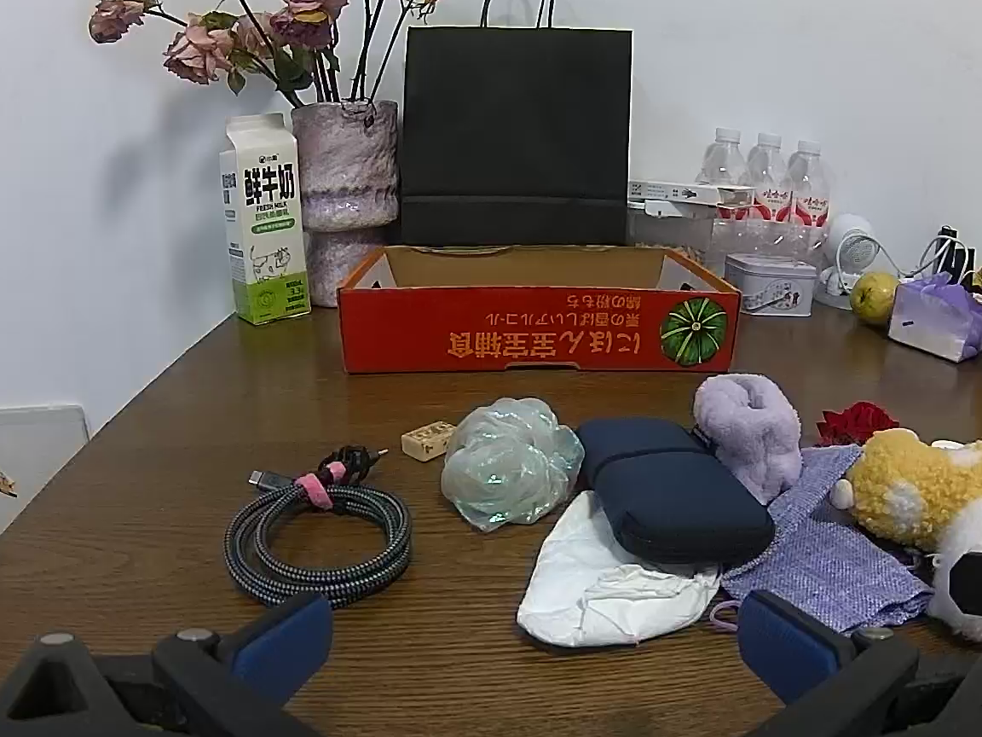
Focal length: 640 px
Q: Confirm or deny: the plastic bag at (512, 461) is wider than 3 centimeters. Format: JSON
A: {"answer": true}
Q: How far is the navy case at (673, 503) away from the milk carton at (262, 199), in centimeters? Format: JSON
A: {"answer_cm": 55.9}
Q: Can you tell me which is farther away, the milk carton at (262, 199) or the plastic bag at (512, 461)? Format: JSON
A: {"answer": "milk carton"}
Q: Need depth of the pink strap at (309, 484) from the camera. (Unit: centimeters) Format: JSON
A: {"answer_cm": 30.7}
